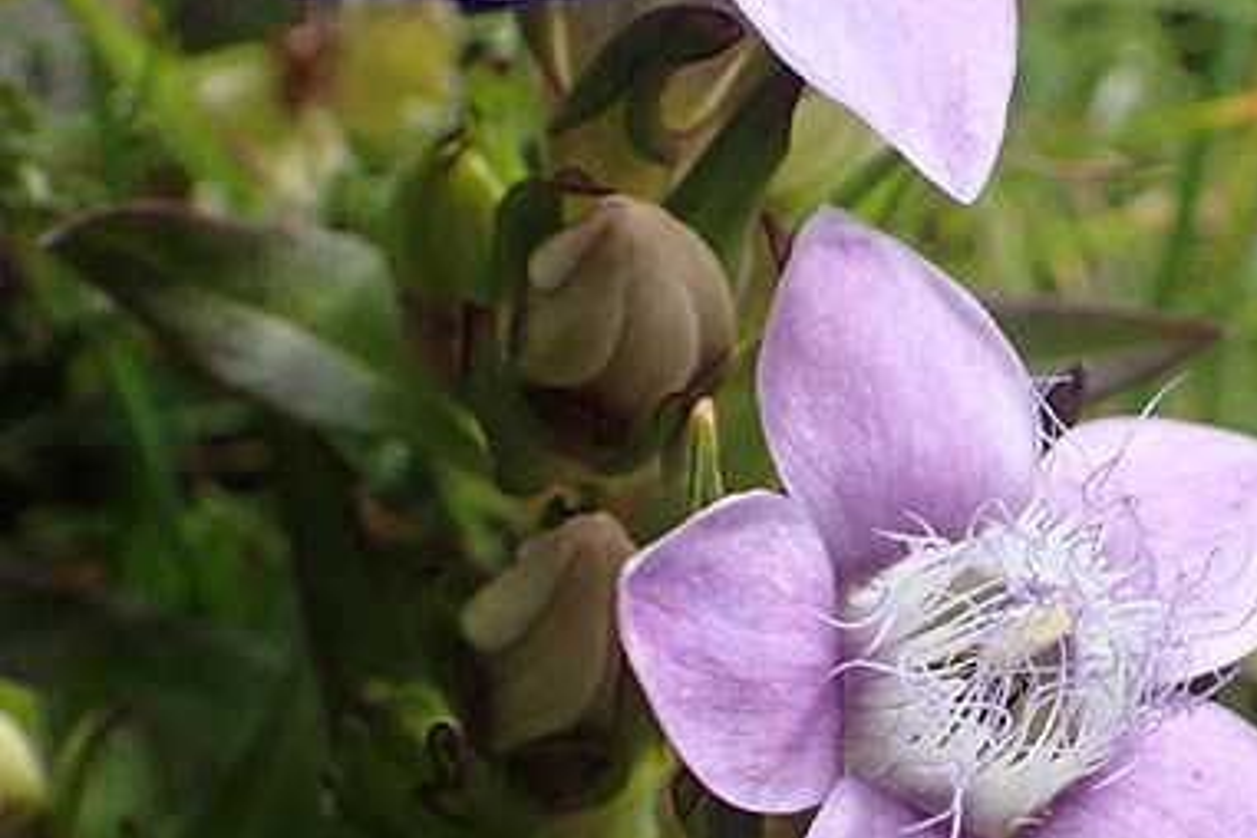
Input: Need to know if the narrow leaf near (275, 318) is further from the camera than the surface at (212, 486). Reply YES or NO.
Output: NO.
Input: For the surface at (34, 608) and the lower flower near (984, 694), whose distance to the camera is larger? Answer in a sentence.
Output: Between the surface at (34, 608) and the lower flower near (984, 694), the object deeper in the scene is the surface at (34, 608).
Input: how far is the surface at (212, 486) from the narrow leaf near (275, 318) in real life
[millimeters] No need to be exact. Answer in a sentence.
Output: The distance from the narrow leaf near (275, 318) to the surface at (212, 486) is 27 mm.
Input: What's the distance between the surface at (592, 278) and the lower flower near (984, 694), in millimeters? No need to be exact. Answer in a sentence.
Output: The estimated distance from the lower flower near (984, 694) to the surface at (592, 278) is 14 mm.
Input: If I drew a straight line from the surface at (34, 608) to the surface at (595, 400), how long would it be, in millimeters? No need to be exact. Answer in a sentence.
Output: The Euclidean distance from the surface at (34, 608) to the surface at (595, 400) measures 25 mm.
